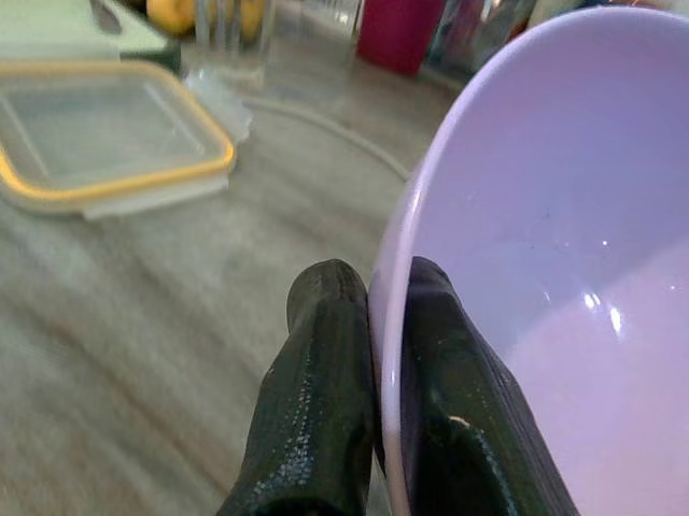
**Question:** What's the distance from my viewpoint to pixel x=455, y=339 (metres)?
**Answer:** Close to 0.063 m.

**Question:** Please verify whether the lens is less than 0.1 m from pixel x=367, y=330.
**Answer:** yes

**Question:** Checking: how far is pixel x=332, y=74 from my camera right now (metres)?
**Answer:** Its depth is about 0.455 m.

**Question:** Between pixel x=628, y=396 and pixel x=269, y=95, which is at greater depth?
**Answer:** pixel x=269, y=95

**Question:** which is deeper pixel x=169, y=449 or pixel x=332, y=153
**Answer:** Pixel x=332, y=153 is further away.

